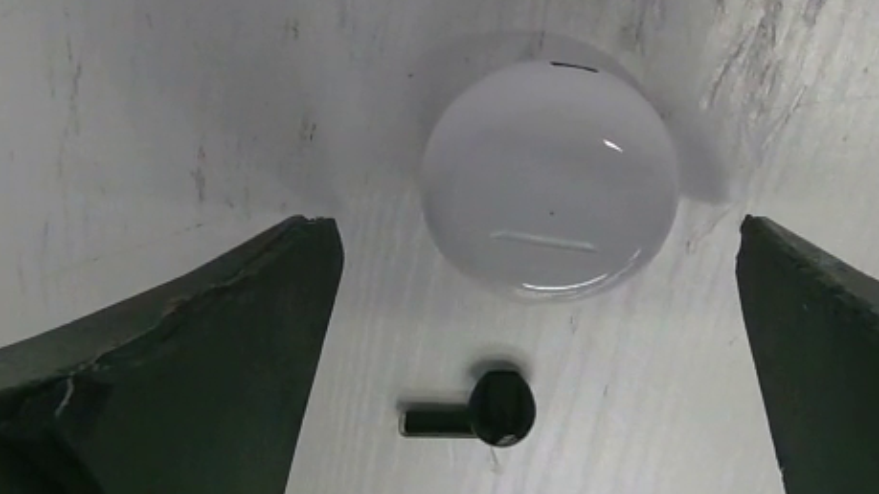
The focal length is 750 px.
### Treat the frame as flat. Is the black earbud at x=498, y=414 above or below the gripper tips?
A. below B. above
A

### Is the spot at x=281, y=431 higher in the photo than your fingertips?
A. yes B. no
B

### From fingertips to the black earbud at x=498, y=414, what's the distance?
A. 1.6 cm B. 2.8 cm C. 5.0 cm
C

